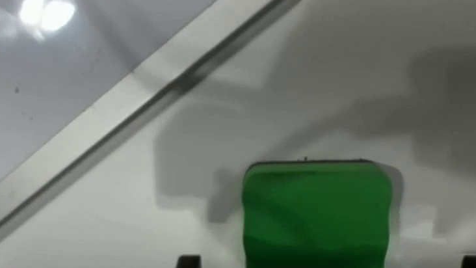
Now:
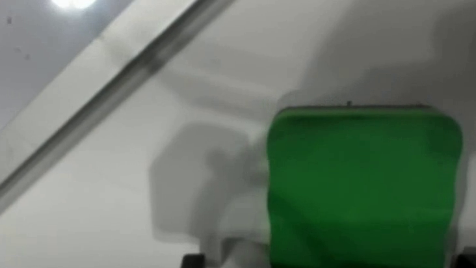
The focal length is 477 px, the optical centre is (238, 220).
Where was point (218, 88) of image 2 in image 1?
[190, 145]
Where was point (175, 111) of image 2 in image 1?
[154, 163]
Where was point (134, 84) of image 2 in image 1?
[121, 141]
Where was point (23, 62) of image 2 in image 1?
[27, 121]
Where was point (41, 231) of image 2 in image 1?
[34, 260]
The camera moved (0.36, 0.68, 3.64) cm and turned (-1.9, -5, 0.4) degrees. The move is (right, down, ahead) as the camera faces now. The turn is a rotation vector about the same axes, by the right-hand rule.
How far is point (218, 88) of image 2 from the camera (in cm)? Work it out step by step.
Same point in image 1: (190, 145)
Lens distortion: small
With the camera's turn undone = (190, 145) rotated by (1.9, 5, -0.4) degrees = (231, 129)
Parallax in y = 129 − 88 = 41 px
Pixels from centre = 129 − 220 = -91 px
Depth = (focal length × move down − pixels from centre × move ahead) ÷ parallax = (477 × 0.68 − (-91) × 3.64) ÷ 41 = (324.36 − (-331.24)) ÷ 41 = 655.6 ÷ 41 = 16.0 cm
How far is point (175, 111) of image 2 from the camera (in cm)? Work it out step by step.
Same point in image 1: (154, 163)
Lens distortion: small
With the camera's turn undone = (154, 163) rotated by (1.9, 5, -0.4) degrees = (196, 148)
Parallax in y = 148 − 111 = 37 px
Pixels from centre = 148 − 220 = -72 px
Depth = (focal length × move down − pixels from centre × move ahead) ÷ parallax = (477 × 0.68 − (-72) × 3.64) ÷ 37 = (324.36 − (-262.08)) ÷ 37 = 586.44 ÷ 37 = 15.8 cm
